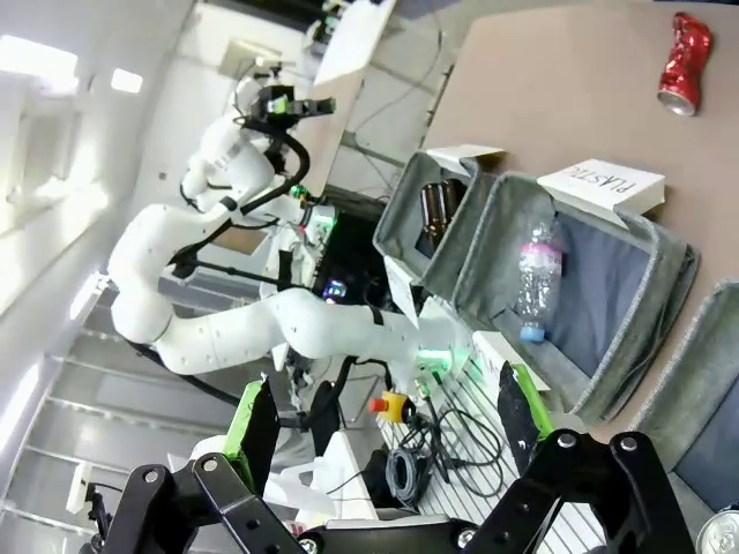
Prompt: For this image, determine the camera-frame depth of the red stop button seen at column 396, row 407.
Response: ~102.9 centimetres

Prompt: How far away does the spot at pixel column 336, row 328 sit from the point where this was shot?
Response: ~82.4 centimetres

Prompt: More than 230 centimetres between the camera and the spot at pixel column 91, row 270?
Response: yes

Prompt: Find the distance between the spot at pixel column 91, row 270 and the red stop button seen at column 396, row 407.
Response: ~423.0 centimetres

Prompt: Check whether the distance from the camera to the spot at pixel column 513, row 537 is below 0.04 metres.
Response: no

